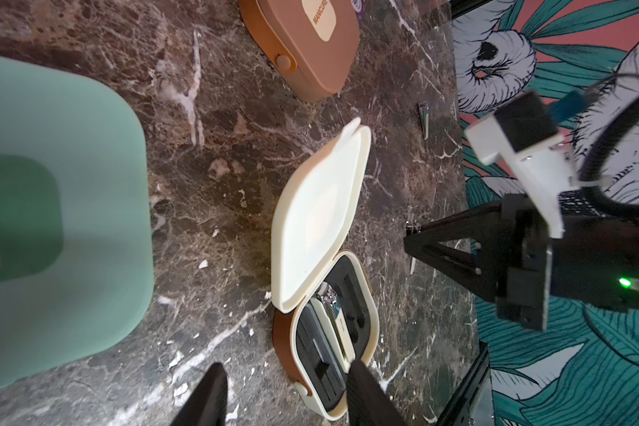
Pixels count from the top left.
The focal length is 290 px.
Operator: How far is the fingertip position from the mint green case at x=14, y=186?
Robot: The mint green case at x=14, y=186 lies roughly 11.2 cm from the fingertips.
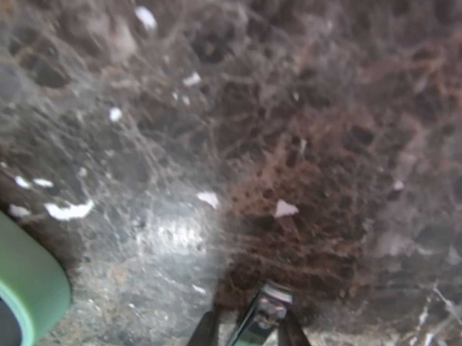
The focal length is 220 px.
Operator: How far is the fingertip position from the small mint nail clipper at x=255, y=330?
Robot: The small mint nail clipper at x=255, y=330 lies roughly 0.7 cm from the fingertips.
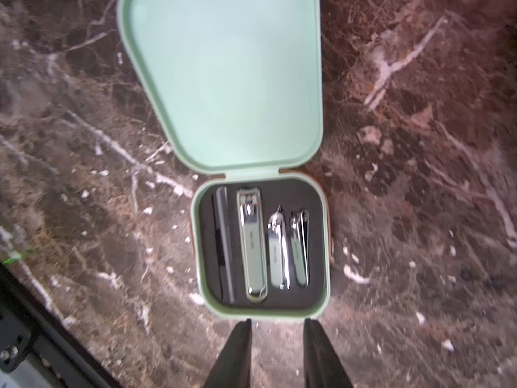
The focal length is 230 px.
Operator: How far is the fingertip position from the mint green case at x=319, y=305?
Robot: The mint green case at x=319, y=305 lies roughly 9.1 cm from the fingertips.
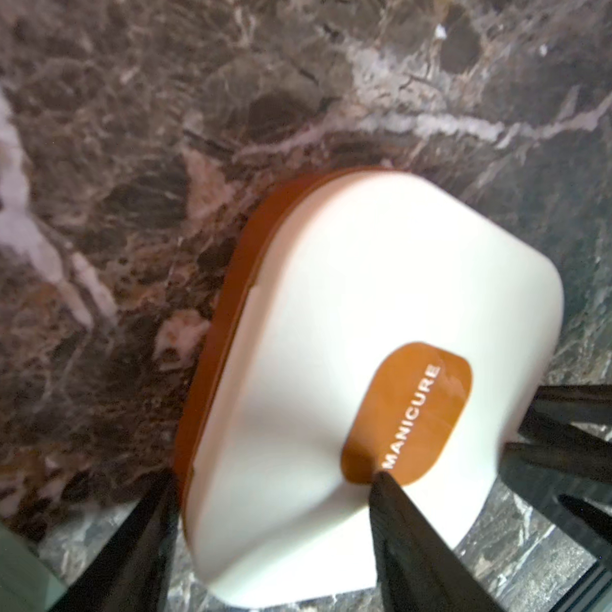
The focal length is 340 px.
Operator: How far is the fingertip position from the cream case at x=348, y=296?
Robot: The cream case at x=348, y=296 lies roughly 5.8 cm from the fingertips.
